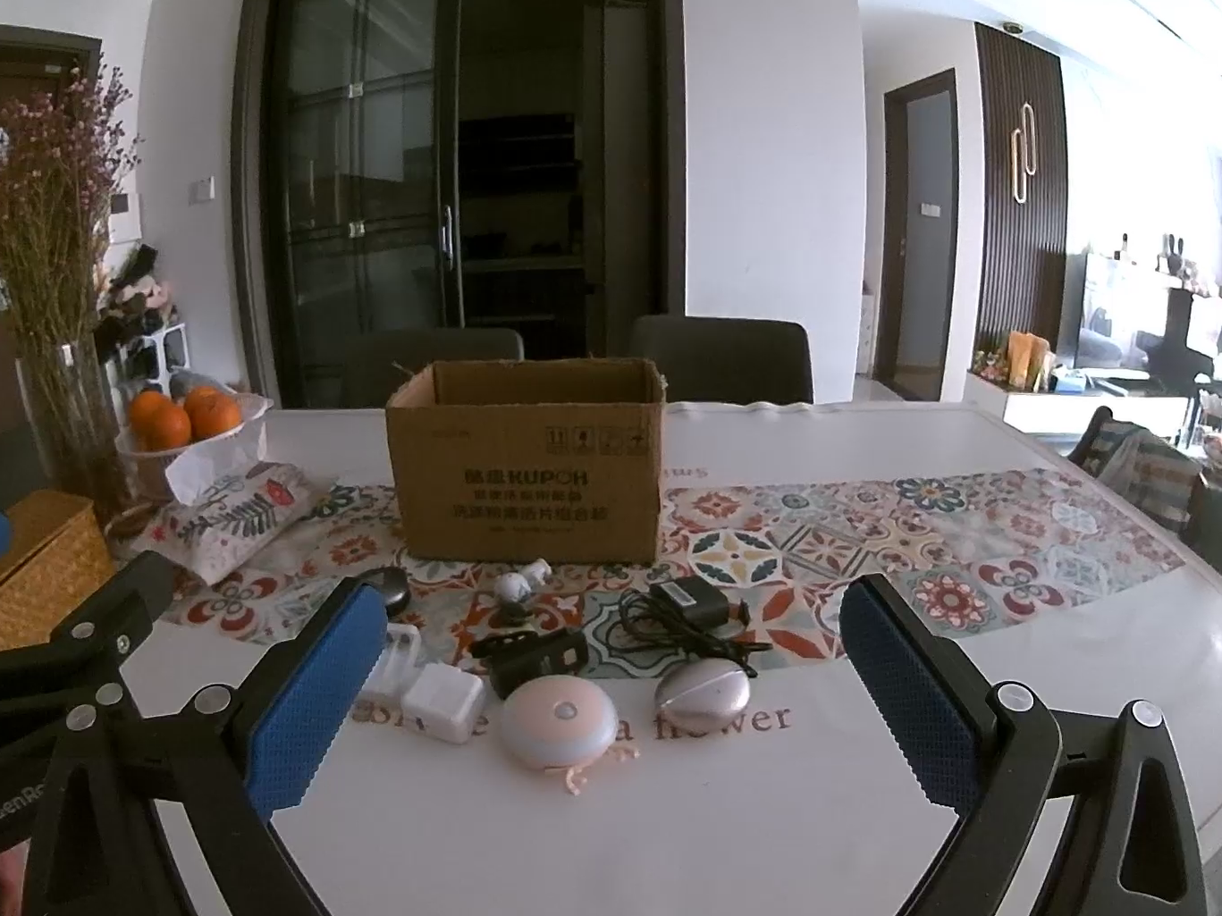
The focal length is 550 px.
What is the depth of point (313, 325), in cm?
179.7
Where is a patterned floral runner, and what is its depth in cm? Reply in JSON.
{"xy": [987, 550], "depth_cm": 46.1}
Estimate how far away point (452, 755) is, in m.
0.284
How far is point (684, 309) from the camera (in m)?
1.667
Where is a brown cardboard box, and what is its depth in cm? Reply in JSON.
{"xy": [535, 458], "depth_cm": 43.7}
